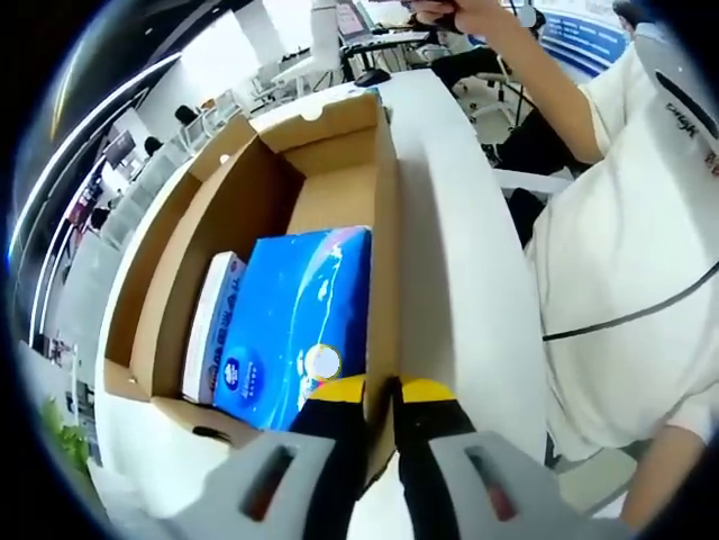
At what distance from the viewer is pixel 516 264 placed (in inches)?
6.78

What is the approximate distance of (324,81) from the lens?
6.483 feet

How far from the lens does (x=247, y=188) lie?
0.212 meters

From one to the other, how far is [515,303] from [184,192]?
434mm

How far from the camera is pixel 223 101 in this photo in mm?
2635

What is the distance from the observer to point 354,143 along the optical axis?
0.246 m

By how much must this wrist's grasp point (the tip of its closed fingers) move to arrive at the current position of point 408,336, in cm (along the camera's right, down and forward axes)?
(2.6, -0.4, 4.4)

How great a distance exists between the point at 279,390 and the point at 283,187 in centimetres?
24.6

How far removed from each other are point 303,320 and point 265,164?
0.212m

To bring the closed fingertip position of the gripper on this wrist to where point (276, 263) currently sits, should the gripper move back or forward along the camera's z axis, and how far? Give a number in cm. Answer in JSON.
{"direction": "forward", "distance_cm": 2.8}

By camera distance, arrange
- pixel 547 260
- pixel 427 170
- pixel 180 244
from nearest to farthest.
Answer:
pixel 180 244, pixel 547 260, pixel 427 170

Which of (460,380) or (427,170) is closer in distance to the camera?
(460,380)

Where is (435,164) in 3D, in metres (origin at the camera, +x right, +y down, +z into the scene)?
(0.069, -0.127, 0.251)

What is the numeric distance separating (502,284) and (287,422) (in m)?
0.175

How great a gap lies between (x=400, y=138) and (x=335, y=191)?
0.424ft

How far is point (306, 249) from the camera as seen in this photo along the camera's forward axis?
151 mm

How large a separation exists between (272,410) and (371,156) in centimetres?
27.3

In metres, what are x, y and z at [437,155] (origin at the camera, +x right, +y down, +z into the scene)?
(0.075, -0.145, 0.259)

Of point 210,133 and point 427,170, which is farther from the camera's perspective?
point 210,133

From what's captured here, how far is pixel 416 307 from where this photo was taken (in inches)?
6.99

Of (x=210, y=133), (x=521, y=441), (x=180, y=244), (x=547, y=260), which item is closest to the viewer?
(x=521, y=441)

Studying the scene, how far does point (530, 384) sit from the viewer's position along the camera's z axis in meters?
0.128

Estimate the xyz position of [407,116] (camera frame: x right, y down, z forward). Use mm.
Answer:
(51, -261, 329)

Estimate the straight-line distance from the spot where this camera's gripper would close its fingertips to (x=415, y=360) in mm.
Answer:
47

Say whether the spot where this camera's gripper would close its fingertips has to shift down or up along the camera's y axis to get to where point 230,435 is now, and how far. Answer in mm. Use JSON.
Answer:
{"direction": "down", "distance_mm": 33}

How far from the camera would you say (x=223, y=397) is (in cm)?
11.4
